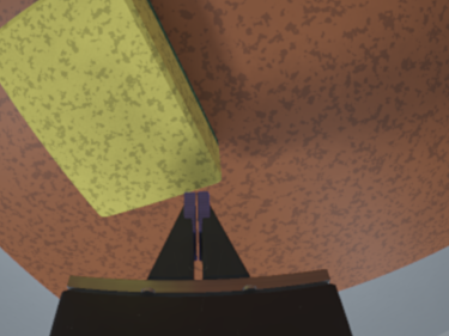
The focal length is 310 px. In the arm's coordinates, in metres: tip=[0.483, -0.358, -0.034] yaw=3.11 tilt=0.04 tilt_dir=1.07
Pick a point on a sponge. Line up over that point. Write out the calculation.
Sponge: pixel (107, 91)
Where the gripper would land: (196, 156)
Gap right in the picture ≈ -0.035 m
Gap up in the picture ≈ 0.058 m
Picture right, in the arm's axes = (cos(yaw), sin(yaw)) = (cos(3.11), sin(3.11)) = (-1.000, 0.032)
Picture up, in the arm's axes = (-sin(yaw), cos(yaw)) = (-0.032, -1.000)
Move = gap right × picture right + gap up × picture up = -0.035 × (-1.000, 0.032) + 0.058 × (-0.032, -1.000) = (0.033, -0.059) m
New position = tip + move = (0.483, -0.358) + (0.033, -0.059) = (0.516, -0.417) m
Length of the move = √(0.033² + (-0.059)²) = 0.068 m
Already lined up (within 0.02 m)? 0.068 ≥ 0.02, so no
